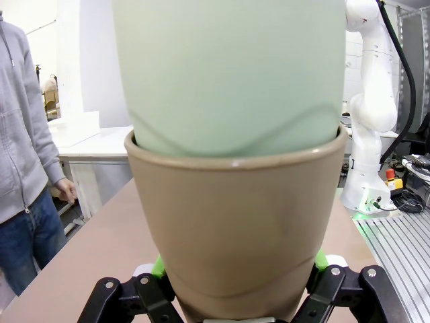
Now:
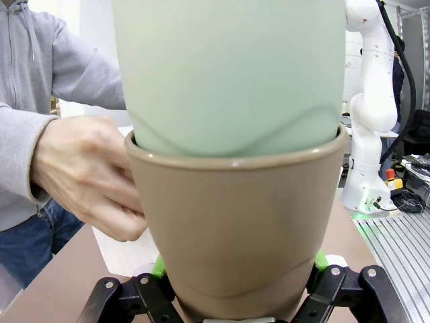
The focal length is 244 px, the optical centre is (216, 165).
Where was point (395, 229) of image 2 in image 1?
[395, 229]
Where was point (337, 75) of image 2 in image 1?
[336, 73]
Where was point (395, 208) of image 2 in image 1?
[395, 208]
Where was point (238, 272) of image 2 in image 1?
[236, 273]
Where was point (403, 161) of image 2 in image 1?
[403, 160]
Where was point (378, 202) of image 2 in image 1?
[378, 202]
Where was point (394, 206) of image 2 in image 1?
[394, 206]
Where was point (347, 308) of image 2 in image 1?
[347, 308]
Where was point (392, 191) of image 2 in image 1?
[391, 191]
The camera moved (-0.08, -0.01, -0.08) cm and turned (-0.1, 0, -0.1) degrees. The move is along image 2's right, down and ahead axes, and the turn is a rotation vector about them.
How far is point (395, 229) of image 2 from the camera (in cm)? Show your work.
Match in image 1: (395, 229)
Lens distortion: too large to triangulate
Depth by eye ≈ 63.0 cm
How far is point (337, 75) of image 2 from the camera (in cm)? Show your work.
Match in image 1: (336, 73)
Lens distortion: too large to triangulate
Depth by eye ≈ 6.2 cm
